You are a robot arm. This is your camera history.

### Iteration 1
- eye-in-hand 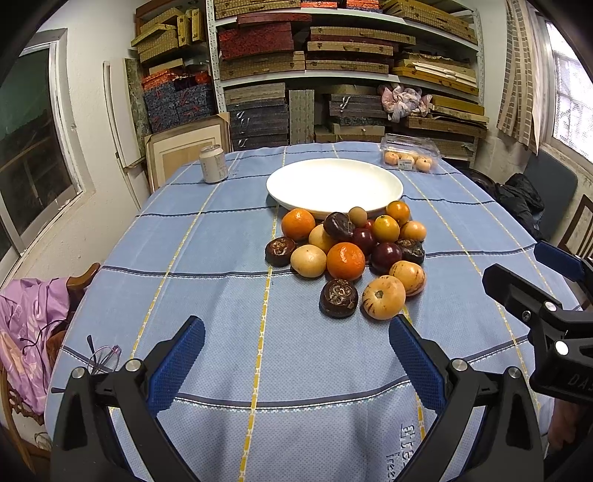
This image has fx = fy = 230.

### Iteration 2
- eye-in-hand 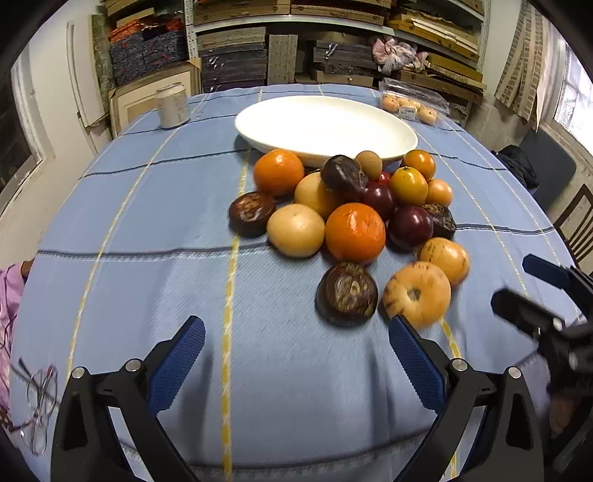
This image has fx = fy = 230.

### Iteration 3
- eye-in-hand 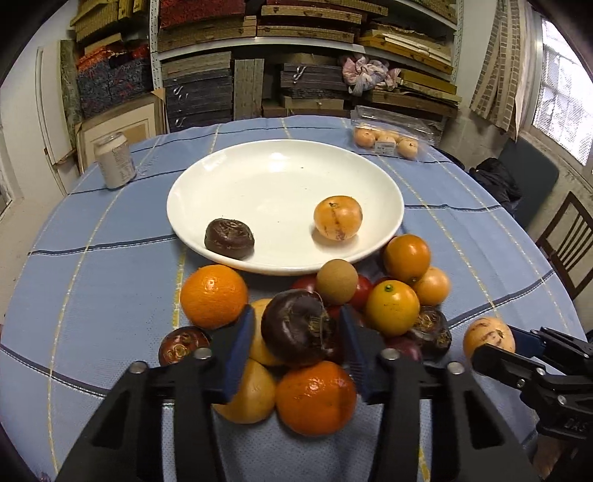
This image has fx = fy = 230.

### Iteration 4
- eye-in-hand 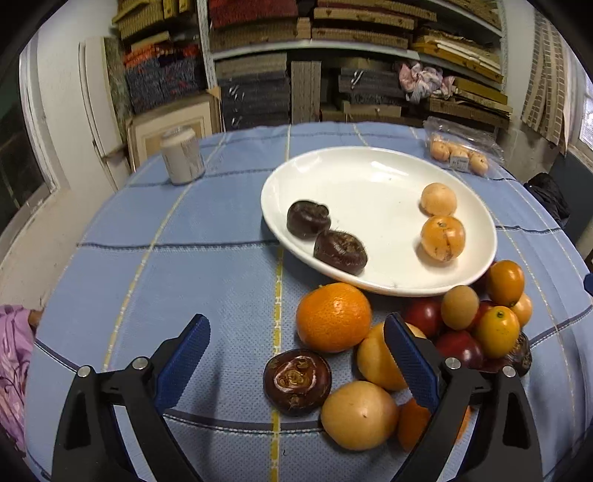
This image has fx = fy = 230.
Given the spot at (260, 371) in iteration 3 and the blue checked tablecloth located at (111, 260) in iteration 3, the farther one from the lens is the blue checked tablecloth located at (111, 260) in iteration 3.
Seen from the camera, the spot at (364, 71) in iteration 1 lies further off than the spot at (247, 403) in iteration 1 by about eight hundred seventy-six millimetres.
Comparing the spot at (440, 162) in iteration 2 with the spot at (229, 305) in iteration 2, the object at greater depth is the spot at (440, 162) in iteration 2.
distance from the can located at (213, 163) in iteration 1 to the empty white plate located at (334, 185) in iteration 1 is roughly two hundred ninety-four millimetres
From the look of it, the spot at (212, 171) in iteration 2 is two hundred fifty-two millimetres from the camera.
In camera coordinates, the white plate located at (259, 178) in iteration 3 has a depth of two hundred ninety-two millimetres.
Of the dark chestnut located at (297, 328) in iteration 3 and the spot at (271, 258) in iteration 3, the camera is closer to the dark chestnut located at (297, 328) in iteration 3.
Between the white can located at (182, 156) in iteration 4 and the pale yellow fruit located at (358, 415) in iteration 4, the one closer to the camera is the pale yellow fruit.
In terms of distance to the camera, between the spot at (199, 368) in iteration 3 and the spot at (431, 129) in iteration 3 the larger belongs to the spot at (431, 129) in iteration 3.
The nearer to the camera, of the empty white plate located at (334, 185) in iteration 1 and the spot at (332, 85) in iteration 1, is the empty white plate located at (334, 185) in iteration 1.
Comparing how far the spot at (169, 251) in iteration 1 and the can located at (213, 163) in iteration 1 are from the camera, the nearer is the spot at (169, 251) in iteration 1.
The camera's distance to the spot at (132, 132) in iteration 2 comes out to three hundred fifty-seven millimetres.
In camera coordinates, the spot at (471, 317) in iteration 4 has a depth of one hundred nine millimetres.
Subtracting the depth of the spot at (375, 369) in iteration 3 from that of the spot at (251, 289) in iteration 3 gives one hundred twelve millimetres.
